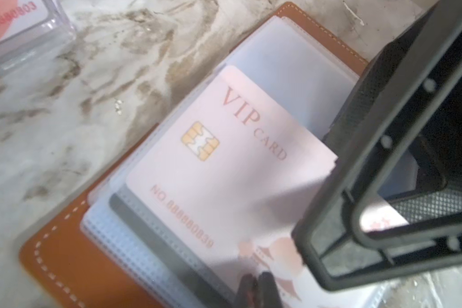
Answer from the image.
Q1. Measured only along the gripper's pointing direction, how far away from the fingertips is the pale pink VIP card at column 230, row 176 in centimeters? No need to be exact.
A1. Ignoring sideways offset, the pale pink VIP card is ahead of the fingertips along the gripper's axis by 2 cm.

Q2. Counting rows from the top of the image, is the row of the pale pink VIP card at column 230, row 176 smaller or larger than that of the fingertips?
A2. The row number is smaller for the pale pink VIP card at column 230, row 176.

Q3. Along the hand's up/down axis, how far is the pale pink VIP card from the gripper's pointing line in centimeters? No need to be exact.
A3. Aligning the fingers with the pale pink VIP card, as seen in the wrist camera, takes a vertical move of 3 cm up.

